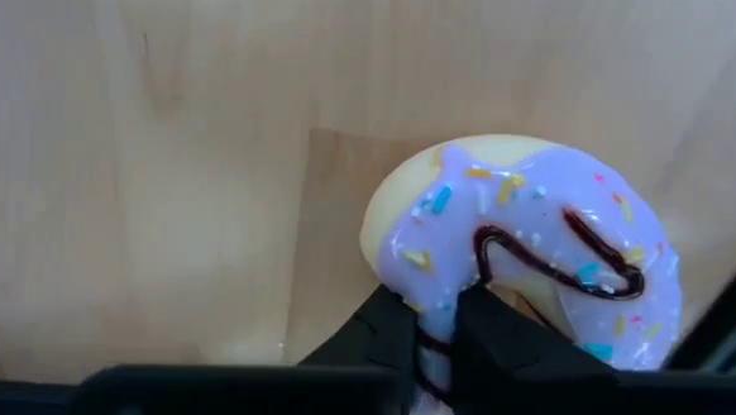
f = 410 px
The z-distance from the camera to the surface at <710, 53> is 10.2 cm.
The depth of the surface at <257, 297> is 13.1 cm.
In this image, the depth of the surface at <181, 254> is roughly 12.1 cm.
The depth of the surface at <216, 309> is 13.2 cm.
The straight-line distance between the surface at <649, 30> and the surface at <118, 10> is 12.2 cm.
